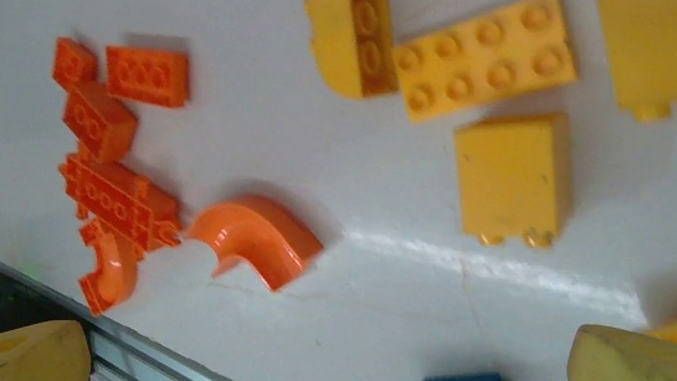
A horizontal line sweeps down the photo from the top edge. Which of the yellow brick seen at 507,53 or the curved orange lego seen at 251,228 does it touch first? Answer: The yellow brick
Rotate the picture so its left edge becomes the top. Is the yellow brick seen at 507,53 now above or below the curved orange lego seen at 251,228? Answer: Below
Wedging a spacer between the yellow block seen at 660,5 and the yellow brick seen at 507,53, should it be placed just left or right of the yellow block seen at 660,5 in the image? Answer: Left
Comparing closeness to the camera, which of these claims is a mistake: the curved orange lego seen at 251,228 is nearer or the yellow brick seen at 507,53 is nearer? Answer: The curved orange lego is nearer
For an observer way out past the yellow block seen at 660,5 and the curved orange lego seen at 251,228, facing the camera, which would be the background object, the curved orange lego seen at 251,228 or the yellow block seen at 660,5? Answer: The yellow block
Does the yellow block seen at 660,5 come after or before the image centre in a right-to-left scan? Answer: Before
